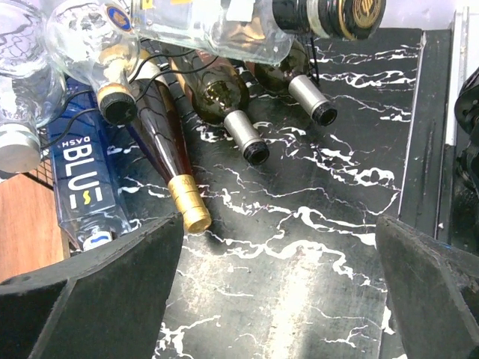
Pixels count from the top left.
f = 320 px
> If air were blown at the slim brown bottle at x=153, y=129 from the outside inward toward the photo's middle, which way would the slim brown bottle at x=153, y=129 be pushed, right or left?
right
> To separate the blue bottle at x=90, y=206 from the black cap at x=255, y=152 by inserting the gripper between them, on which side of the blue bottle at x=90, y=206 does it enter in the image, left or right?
right
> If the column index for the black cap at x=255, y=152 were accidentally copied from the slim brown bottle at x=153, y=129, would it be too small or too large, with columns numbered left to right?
too small
